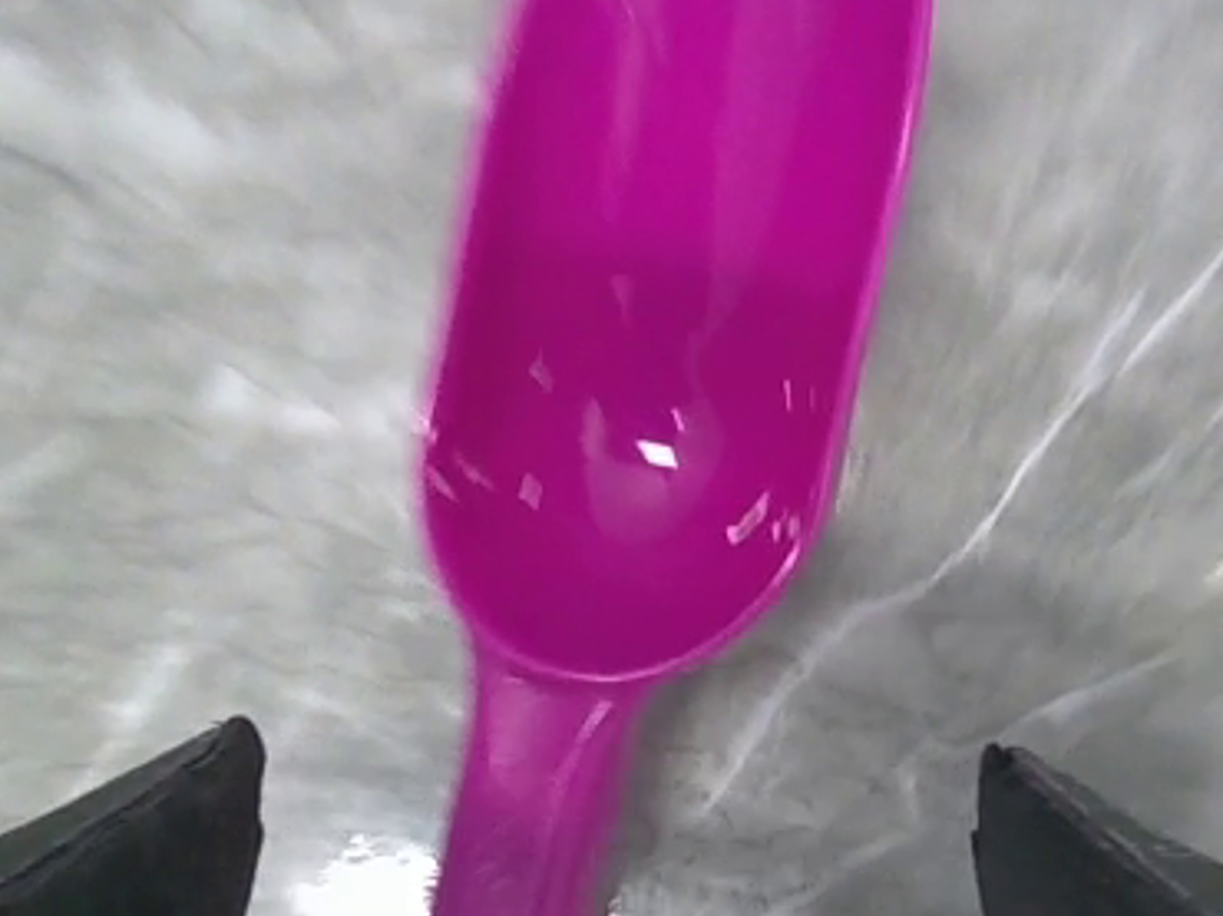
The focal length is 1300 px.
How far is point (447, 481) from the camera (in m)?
0.180
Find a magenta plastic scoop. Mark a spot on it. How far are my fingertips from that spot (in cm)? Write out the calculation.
Where the fingertips would meet: pixel (618, 767), depth ≈ 14.9 cm
Magenta plastic scoop: pixel (692, 166), depth ≈ 17.8 cm
Forward = object depth - fingertip depth = 17.8 - 14.9 = 2.9 cm
Right of the fingertips ≈ 0.9 cm
Down from the fingertips ≈ -7.9 cm
Total distance = √(forward² + right² + down²) = √(2.9² + 0.9² + (-7.9)²) = 8.5 cm
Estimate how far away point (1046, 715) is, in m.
0.212
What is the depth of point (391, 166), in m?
0.217
